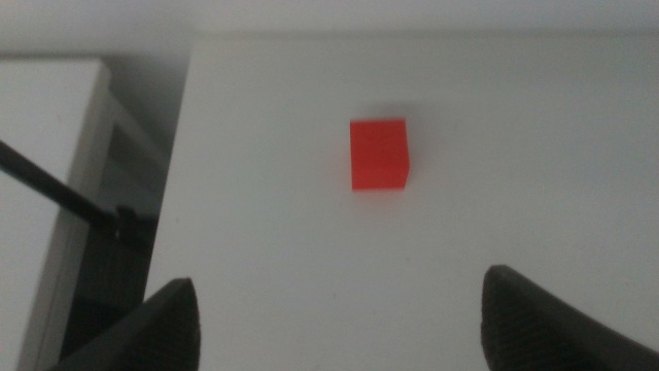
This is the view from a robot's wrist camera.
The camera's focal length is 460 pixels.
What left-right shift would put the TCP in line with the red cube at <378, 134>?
It comes to 41 millimetres to the right.
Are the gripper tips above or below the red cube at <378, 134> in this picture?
In the picture, the gripper tips are below the red cube at <378, 134>.
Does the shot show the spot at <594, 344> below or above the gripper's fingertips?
In the shot, the spot at <594, 344> is below the gripper's fingertips.
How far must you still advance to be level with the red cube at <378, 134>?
308 millimetres more.
